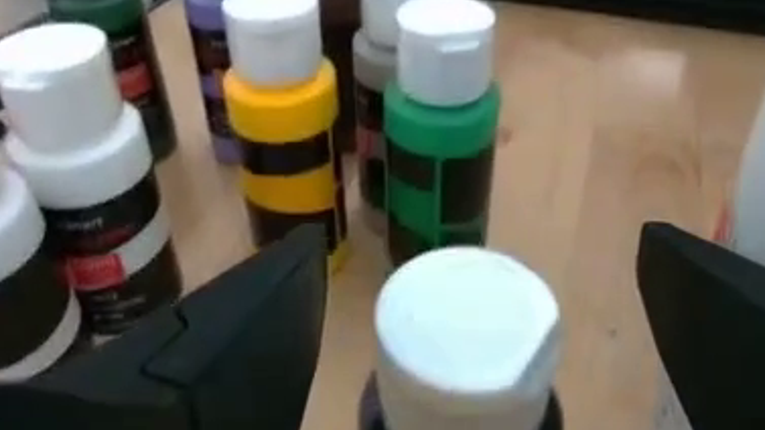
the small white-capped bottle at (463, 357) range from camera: 4 inches
